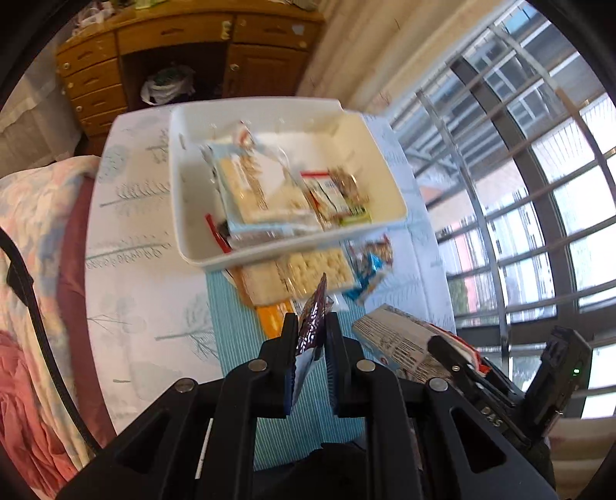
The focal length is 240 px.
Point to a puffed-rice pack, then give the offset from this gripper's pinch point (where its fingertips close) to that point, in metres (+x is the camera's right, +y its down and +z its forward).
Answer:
(308,269), offset (0.003, -0.023, 0.183)

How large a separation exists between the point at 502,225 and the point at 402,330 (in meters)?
0.484

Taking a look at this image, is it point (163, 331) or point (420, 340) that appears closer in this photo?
point (420, 340)

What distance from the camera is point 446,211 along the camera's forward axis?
626 millimetres

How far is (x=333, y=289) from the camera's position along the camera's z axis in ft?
1.069

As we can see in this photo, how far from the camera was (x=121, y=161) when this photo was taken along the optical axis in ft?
0.976

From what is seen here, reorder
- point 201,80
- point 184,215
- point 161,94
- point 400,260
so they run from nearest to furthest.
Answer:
point 184,215 → point 400,260 → point 161,94 → point 201,80

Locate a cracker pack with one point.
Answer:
(254, 192)

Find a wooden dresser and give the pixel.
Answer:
(173, 50)

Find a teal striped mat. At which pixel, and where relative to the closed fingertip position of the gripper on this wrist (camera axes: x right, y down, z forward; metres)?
[239, 339], offset (-0.091, 0.072, 0.174)

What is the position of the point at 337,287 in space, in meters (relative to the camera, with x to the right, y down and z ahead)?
(0.044, 0.037, 0.325)

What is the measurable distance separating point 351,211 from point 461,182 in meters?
0.429

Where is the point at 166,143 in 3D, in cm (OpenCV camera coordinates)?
(-25.0, -21.0, 33.2)

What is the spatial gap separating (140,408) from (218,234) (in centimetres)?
28.9

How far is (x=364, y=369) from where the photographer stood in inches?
3.08

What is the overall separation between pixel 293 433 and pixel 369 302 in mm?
245

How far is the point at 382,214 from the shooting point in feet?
1.288

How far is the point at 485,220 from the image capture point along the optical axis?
1.557 feet

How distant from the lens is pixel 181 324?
28.3 centimetres

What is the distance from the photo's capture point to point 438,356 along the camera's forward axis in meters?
0.173

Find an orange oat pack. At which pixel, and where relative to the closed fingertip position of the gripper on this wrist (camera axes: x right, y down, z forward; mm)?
(273, 315), offset (-43, 39, 181)

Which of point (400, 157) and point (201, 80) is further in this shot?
point (201, 80)

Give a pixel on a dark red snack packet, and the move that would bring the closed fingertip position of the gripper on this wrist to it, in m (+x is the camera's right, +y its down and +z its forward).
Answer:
(313, 321), offset (0.004, -0.004, -0.012)
